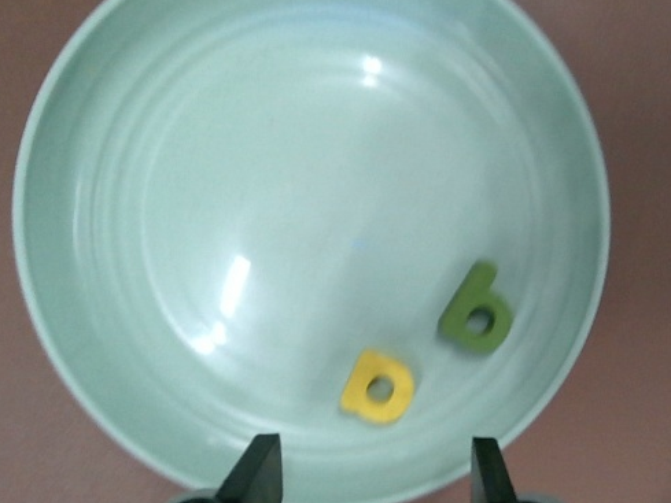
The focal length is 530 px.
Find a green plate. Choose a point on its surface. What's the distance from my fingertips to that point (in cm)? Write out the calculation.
Where the fingertips would meet: pixel (378, 463), depth ≈ 16.4 cm
Green plate: pixel (135, 106), depth ≈ 18.2 cm
Ahead = object depth - fingertip depth = 18.2 - 16.4 = 1.8 cm
Right of the fingertips ≈ -8.5 cm
Down from the fingertips ≈ -11.7 cm
Straight-line distance = sqrt(ahead^2 + right^2 + down^2) = sqrt(1.8^2 + (-8.5)^2 + (-11.7)^2) = 14.6 cm
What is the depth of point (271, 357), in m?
0.200
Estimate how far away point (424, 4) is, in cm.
18.2
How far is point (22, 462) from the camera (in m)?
0.203
